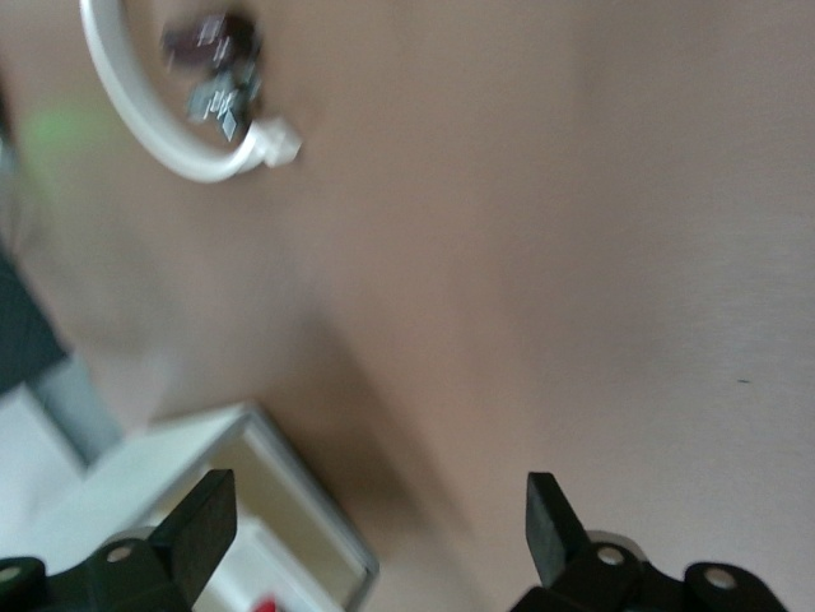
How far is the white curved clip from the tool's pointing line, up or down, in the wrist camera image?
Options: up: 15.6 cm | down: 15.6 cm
up: 15.6 cm
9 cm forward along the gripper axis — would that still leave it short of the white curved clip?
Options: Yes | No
Yes
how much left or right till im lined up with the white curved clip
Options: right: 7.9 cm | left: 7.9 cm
left: 7.9 cm
